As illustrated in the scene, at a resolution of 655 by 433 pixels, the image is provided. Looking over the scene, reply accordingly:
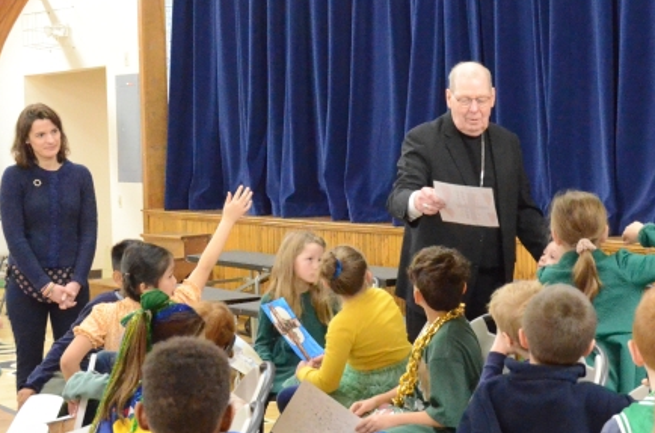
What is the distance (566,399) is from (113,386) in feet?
3.39

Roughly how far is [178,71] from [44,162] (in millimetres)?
4931

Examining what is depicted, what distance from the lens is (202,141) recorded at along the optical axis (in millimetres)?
9268

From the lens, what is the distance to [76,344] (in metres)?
3.42

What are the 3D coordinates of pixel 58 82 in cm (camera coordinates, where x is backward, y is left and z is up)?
(-1163, 258, 130)

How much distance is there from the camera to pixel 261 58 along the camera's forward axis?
8792mm

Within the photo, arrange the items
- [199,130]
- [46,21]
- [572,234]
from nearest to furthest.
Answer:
[572,234]
[199,130]
[46,21]

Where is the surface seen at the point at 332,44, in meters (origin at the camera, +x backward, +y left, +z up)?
(-8.07, -0.04, 1.18)

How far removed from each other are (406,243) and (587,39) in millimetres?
2726

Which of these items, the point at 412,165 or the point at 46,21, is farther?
the point at 46,21

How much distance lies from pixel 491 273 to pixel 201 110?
5555 millimetres

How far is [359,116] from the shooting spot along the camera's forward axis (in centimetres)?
783

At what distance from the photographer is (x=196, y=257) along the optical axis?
8.49m

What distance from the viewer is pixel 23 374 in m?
4.59

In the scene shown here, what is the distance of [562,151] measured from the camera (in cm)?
648

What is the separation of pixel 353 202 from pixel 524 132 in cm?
150

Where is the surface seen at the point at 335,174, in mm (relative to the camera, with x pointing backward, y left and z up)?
(-8088, -59, 290)

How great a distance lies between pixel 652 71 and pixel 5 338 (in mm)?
5240

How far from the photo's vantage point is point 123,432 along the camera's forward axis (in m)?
2.61

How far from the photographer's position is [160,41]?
959 cm

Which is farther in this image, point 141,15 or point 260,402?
point 141,15

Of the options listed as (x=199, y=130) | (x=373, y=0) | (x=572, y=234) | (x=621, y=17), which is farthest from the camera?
(x=199, y=130)
